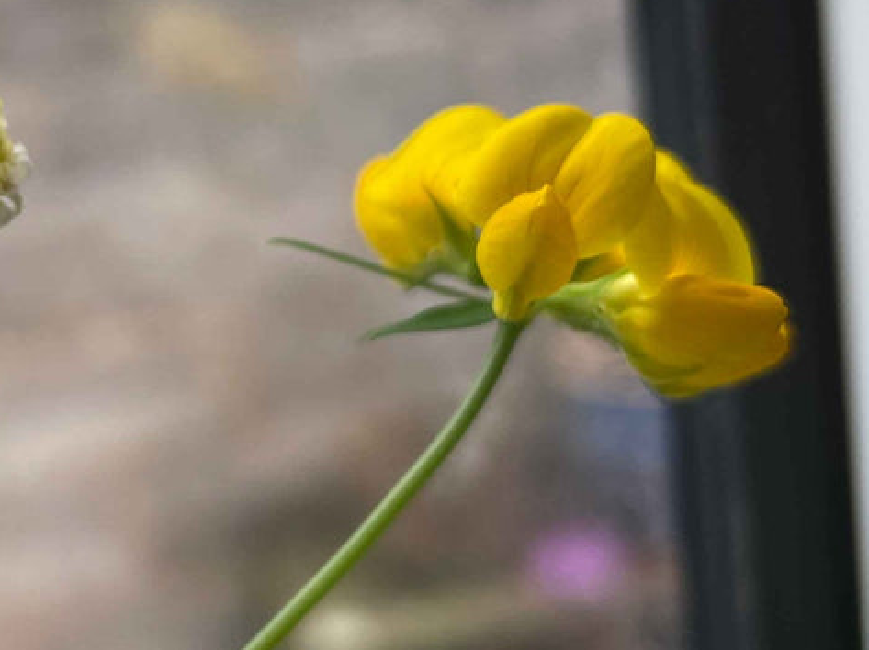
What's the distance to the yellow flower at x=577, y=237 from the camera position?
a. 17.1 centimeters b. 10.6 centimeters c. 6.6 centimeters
b.
